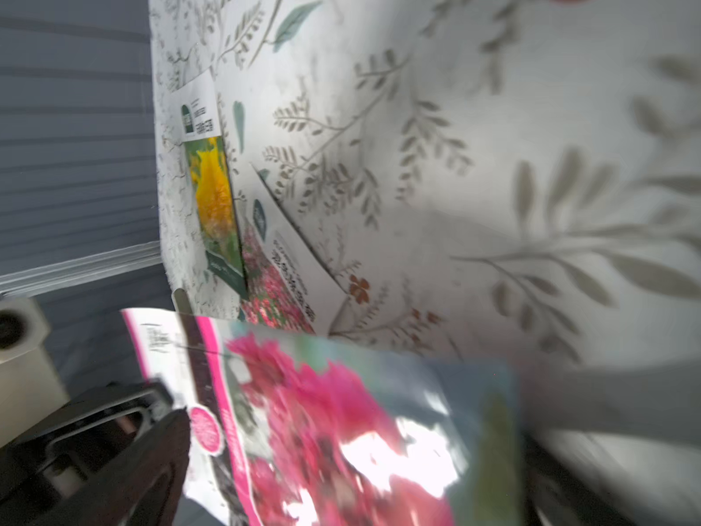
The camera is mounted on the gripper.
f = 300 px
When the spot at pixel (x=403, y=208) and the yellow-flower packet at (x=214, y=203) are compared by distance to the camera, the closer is the spot at pixel (x=403, y=208).
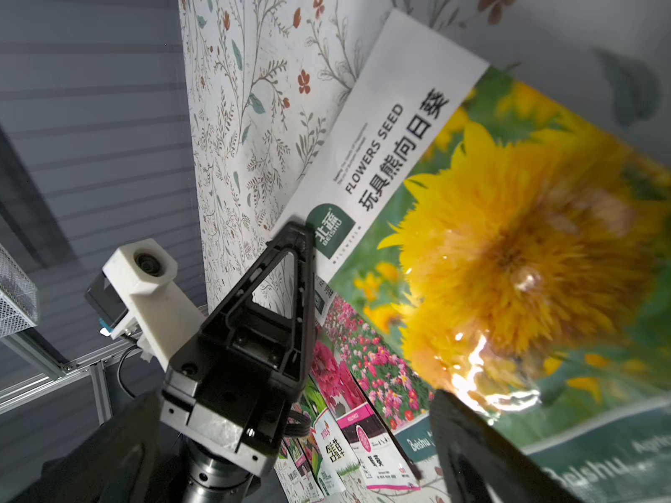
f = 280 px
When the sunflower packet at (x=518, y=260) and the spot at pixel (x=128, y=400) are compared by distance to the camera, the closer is the sunflower packet at (x=518, y=260).
